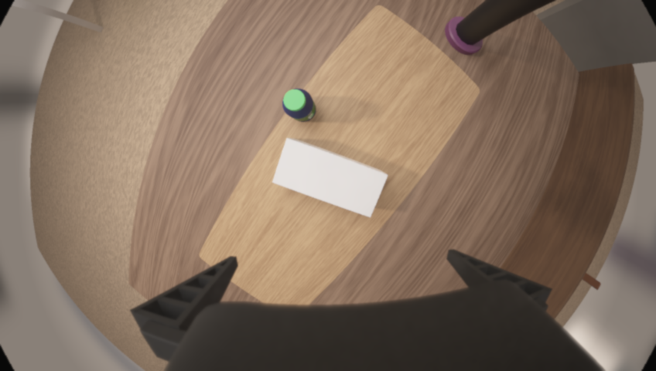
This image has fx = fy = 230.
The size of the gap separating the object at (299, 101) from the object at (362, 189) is 3 cm.
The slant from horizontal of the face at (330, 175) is 0 degrees.
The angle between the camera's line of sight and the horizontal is 79 degrees.
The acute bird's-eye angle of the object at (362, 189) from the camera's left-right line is 20 degrees.
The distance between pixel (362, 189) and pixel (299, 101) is 17 cm.
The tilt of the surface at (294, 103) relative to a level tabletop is 0 degrees.
